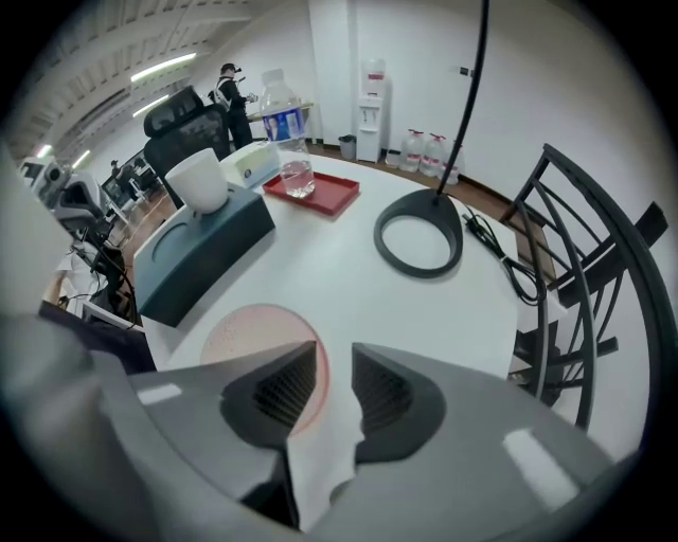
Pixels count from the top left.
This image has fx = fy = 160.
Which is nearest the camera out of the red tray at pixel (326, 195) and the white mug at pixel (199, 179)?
The white mug is closest.

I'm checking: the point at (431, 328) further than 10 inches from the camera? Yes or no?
no

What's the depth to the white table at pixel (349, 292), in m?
The white table at pixel (349, 292) sits about 0.200 metres away.

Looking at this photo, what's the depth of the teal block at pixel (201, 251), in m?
0.177 metres, roughly.

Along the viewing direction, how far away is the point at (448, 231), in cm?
It's 23.4 centimetres away.

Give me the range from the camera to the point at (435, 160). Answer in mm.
The camera is 1588 millimetres from the point at (435, 160).

